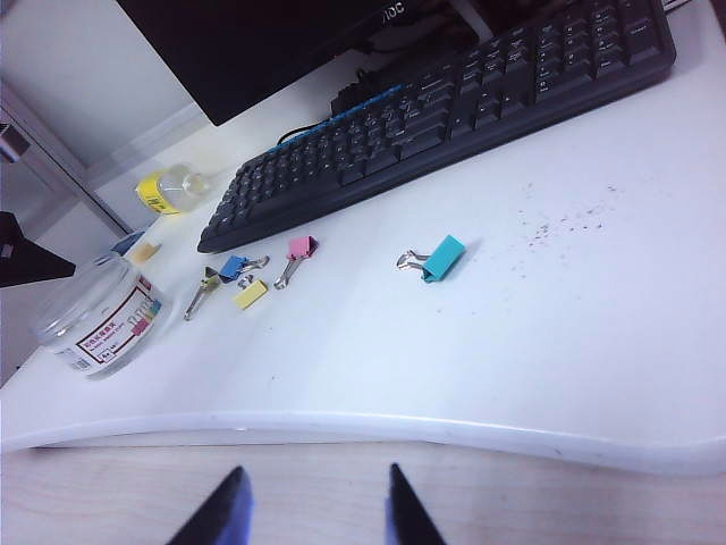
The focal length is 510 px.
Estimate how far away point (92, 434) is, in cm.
40.6
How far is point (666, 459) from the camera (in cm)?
16.3
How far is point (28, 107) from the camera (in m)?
0.861
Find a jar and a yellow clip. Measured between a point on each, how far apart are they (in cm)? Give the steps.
Jar: pixel (102, 315), depth ≈ 42.9 cm
Yellow clip: pixel (255, 290), depth ≈ 40.4 cm
Difference across the image ≈ 13.4 cm
Depth difference = 42.9 - 40.4 = 2.5 cm
Distance = sqrt(difference across the image^2 + depth difference^2) = sqrt(13.4^2 + 2.5^2) = 13.6 cm
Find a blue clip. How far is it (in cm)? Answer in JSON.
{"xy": [437, 263], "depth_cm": 28.3}
